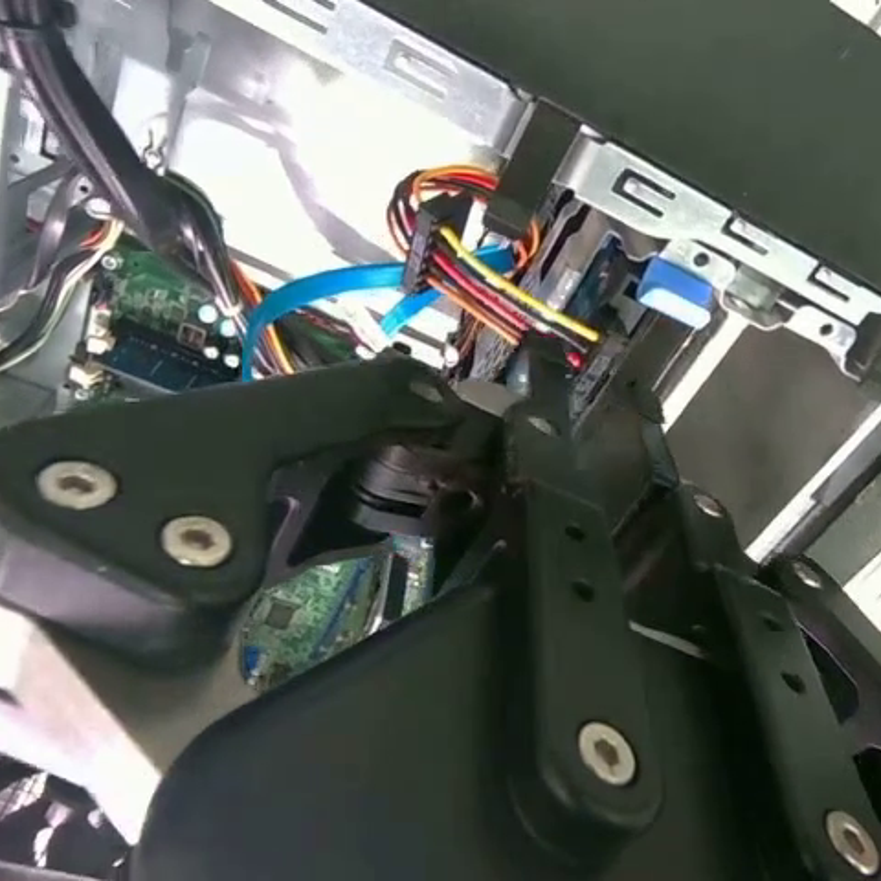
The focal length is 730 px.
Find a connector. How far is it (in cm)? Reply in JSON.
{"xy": [448, 210], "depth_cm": 16.7}
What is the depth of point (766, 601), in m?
0.097
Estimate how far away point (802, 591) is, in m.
0.113
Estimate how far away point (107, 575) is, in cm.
6.1
